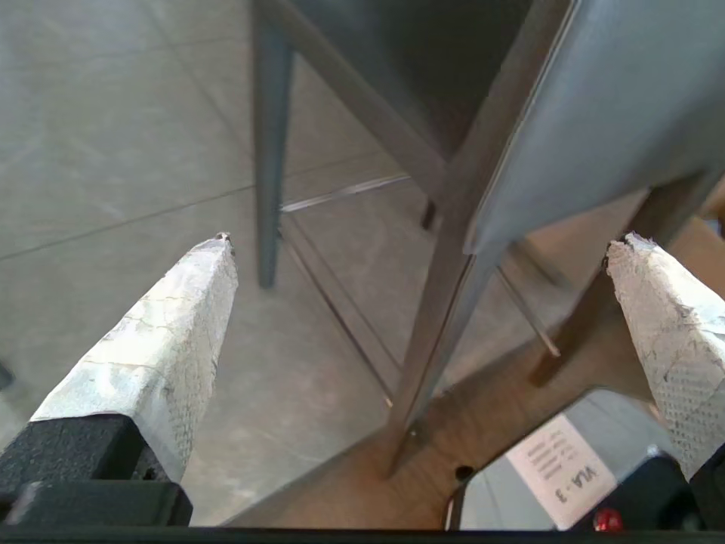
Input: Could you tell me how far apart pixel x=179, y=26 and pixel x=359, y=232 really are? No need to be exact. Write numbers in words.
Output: Nine hundred fourteen millimetres
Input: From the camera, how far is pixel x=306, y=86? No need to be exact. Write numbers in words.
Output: One thousand three hundred seventy-four millimetres
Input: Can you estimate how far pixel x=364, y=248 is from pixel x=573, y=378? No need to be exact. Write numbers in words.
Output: Four hundred eighty-four millimetres
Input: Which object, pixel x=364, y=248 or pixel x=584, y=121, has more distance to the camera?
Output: Pixel x=364, y=248
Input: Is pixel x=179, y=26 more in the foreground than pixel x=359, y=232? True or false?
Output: False
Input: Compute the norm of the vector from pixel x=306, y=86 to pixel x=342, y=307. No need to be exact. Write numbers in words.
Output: Seven hundred forty millimetres
